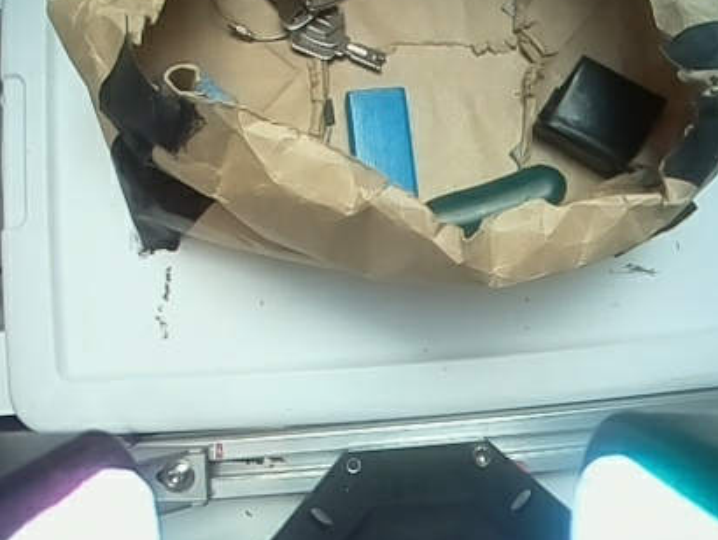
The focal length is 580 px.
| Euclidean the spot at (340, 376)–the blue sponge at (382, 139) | 12 cm |
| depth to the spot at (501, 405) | 28 cm |
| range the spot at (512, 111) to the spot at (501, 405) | 15 cm |
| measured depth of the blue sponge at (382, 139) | 28 cm |
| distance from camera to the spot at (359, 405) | 28 cm |
